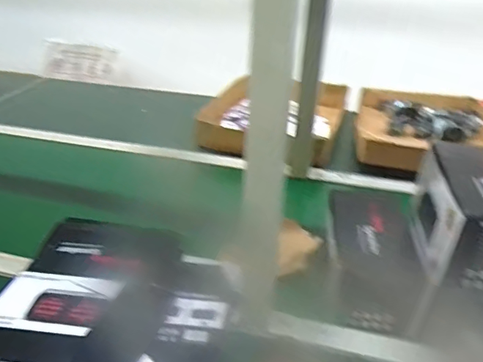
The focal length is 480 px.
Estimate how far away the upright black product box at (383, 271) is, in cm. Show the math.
Edge pixels: (370, 191), (386, 334)
Physical size ≈ 20.0 cm
Size in the image = √((386 - 370)² + (334 - 191)²) = 144 px
Depth = focal length × physical size / size in the image = 480 × 20.0 / 144 = 66.7 cm
